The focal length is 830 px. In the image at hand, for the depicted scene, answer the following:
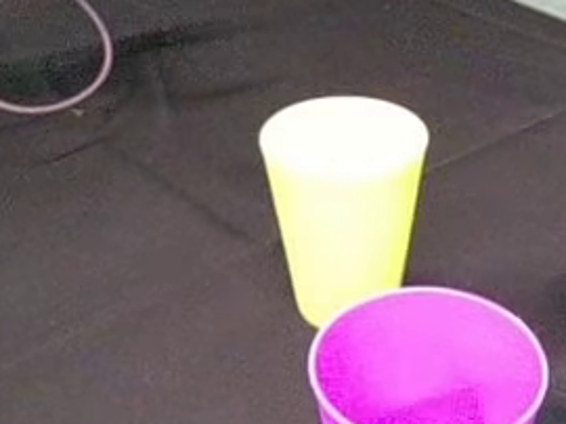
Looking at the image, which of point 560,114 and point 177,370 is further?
point 560,114

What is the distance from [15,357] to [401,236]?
16.5cm

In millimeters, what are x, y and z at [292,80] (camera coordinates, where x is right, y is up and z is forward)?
(8, 84, 560)

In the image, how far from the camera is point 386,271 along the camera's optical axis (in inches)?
13.03

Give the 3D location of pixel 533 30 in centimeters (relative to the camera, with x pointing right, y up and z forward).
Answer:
(18.5, 13.4, 61.4)

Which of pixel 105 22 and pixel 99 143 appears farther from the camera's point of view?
pixel 105 22

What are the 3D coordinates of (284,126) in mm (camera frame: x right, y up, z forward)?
(1, 33, 337)

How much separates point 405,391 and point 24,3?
0.537 m

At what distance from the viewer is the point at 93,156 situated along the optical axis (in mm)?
487

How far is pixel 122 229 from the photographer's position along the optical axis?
1.390ft

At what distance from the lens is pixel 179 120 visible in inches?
20.38

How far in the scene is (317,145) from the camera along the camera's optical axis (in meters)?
0.349

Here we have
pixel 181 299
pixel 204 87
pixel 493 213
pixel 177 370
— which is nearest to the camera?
pixel 177 370

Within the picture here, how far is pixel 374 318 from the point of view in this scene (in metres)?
0.240

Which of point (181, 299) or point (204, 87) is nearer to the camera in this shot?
point (181, 299)

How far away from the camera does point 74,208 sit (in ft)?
1.447

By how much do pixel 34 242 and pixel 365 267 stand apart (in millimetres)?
179

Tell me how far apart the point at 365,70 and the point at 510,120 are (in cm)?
11.3

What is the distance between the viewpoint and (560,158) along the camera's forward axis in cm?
46.1

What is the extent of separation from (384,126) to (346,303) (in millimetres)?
73

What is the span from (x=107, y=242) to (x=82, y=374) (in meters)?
0.093

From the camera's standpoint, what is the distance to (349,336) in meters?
0.237

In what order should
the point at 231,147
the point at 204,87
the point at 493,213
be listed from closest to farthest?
the point at 493,213
the point at 231,147
the point at 204,87
